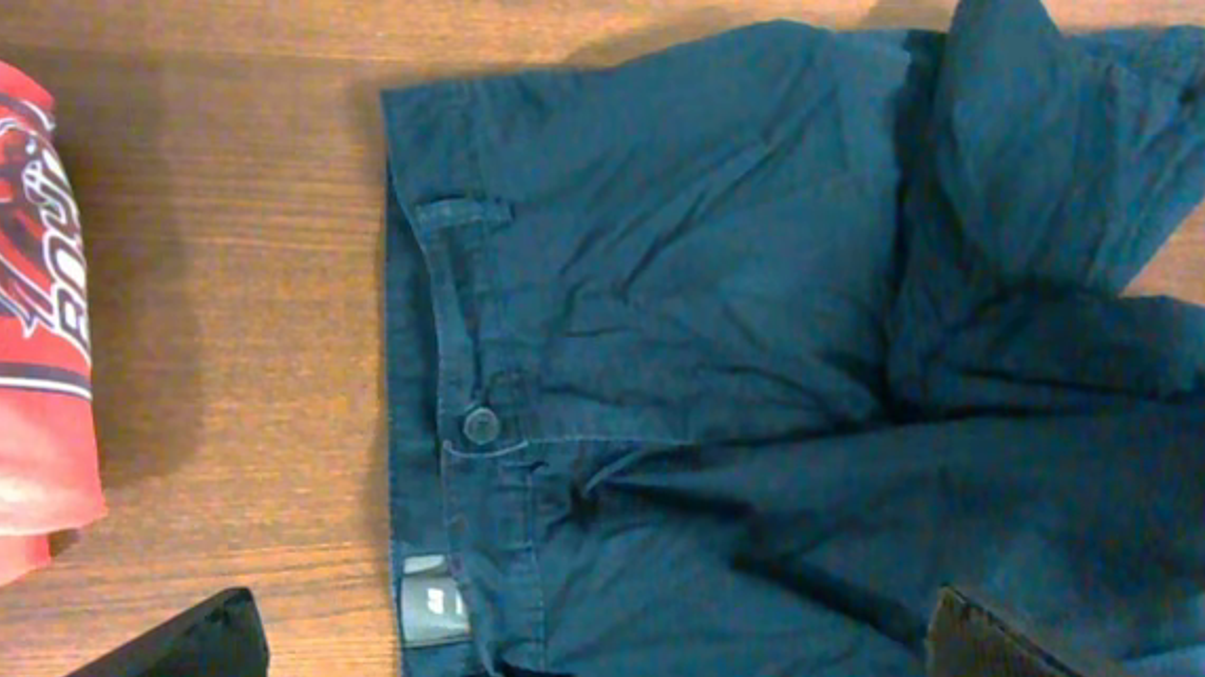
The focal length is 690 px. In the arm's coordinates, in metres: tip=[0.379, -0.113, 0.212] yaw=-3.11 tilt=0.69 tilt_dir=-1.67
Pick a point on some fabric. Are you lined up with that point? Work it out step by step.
Fabric: at (11, 452)
Where the gripper would land if lowered vertically: (547, 563)
Error right in the picture ≈ -0.196 m
Error up in the picture ≈ 0.038 m
Picture right, in the arm's axes = (cos(yaw), sin(yaw)) = (cos(-3.11), sin(-3.11)) = (-1.000, -0.032)
Picture up, in the arm's axes = (-sin(yaw), cos(yaw)) = (0.032, -1.000)
Move = error right × picture right + error up × picture up = -0.196 × (-1.000, -0.032) + 0.038 × (0.032, -1.000) = (0.197, -0.032) m
Goal = tip + move = (0.379, -0.113) + (0.197, -0.032) = (0.576, -0.145) m
Length of the move = √(0.197² + (-0.032)²) = 0.200 m
Lined up (within 0.02 m)? 0.200 ≥ 0.02, so no
